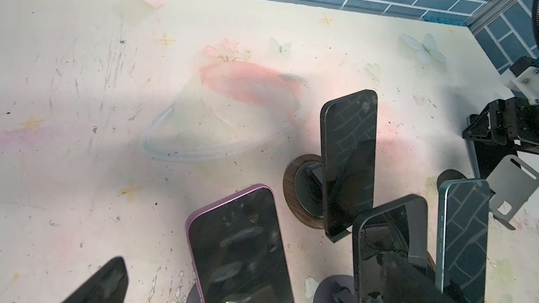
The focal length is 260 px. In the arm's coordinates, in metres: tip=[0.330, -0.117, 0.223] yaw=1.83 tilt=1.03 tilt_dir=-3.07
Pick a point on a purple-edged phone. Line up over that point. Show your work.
Purple-edged phone: at (236, 256)
Spot straight below the gripper: (207, 275)
Error right in the picture ≈ 0.021 m
Error up in the picture ≈ 0.011 m
Picture right, in the arm's axes = (cos(yaw), sin(yaw)) = (cos(1.83), sin(1.83)) = (-0.256, 0.967)
Picture up, in the arm's axes = (-sin(yaw), cos(yaw)) = (-0.967, -0.256)
Move = error right × picture right + error up × picture up = 0.021 × (-0.256, 0.967) + 0.011 × (-0.967, -0.256) = (-0.016, 0.017) m
Goal = tip + move = (0.330, -0.117) + (-0.016, 0.017) = (0.314, -0.100) m
Distance to move = √((-0.016)² + 0.017²) = 0.023 m
Lined up already (within 0.02 m)? 0.023 ≥ 0.02, so no
